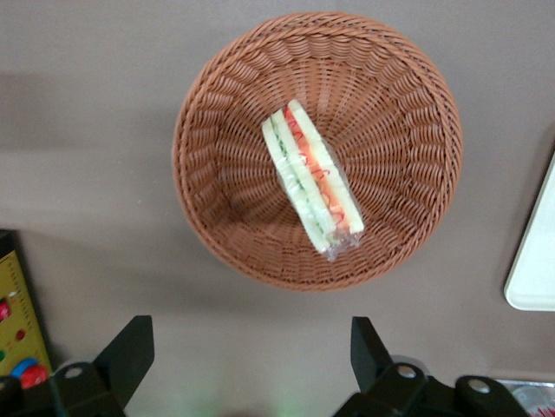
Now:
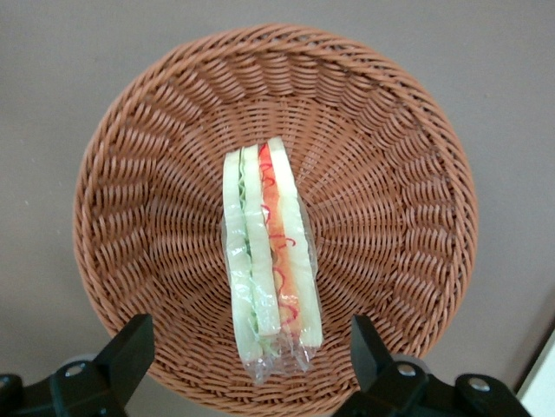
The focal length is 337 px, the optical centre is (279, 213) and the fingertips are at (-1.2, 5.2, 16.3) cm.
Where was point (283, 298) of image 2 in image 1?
[332, 208]
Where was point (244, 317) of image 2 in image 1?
[312, 227]
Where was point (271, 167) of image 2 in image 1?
[296, 123]
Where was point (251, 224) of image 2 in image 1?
[297, 169]
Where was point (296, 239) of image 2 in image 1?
[329, 169]
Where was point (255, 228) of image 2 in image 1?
[300, 171]
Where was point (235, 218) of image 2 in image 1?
[285, 168]
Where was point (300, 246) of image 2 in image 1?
[333, 173]
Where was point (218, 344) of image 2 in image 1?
[299, 252]
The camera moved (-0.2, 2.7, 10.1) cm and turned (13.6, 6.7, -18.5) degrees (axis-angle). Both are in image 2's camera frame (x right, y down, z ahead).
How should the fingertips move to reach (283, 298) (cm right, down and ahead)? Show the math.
In image 1: (332, 208)
Lens distortion: small
Corrected for the turn = (332, 208) rotated by (-13.6, -6.7, 18.5) degrees = (279, 299)
Shift in x = 279 - 283 = -4 px, too small to triangulate
Estimated depth ≈ 18.6 cm
Right of the camera = (x - centre x) × depth / focal length = (283 - 279) × 18.6 / 337 = 0.2 cm
Down from the camera = (y - centre y) × depth / focal length = (298 - 213) × 18.6 / 337 = 4.7 cm
Offset = (right, down, depth) - fingertips = (0.2, 4.7, 18.6) - (-1.2, 5.2, 16.3) = (1.4, -0.5, 2.3) cm
Between the fingers? no
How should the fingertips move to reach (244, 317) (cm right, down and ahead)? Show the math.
In image 1: (312, 227)
Lens distortion: small, but the parallax is too slight for a reliable depth
Estimated depth ≈ 18.3 cm
Right of the camera = (x - centre x) × depth / focal length = (244 - 279) × 18.3 / 337 = -1.9 cm
Down from the camera = (y - centre y) × depth / focal length = (317 - 213) × 18.3 / 337 = 5.6 cm
Offset = (right, down, depth) - fingertips = (-1.9, 5.6, 18.3) - (-1.2, 5.2, 16.3) = (-0.7, 0.4, 2.0) cm
Between the fingers? no
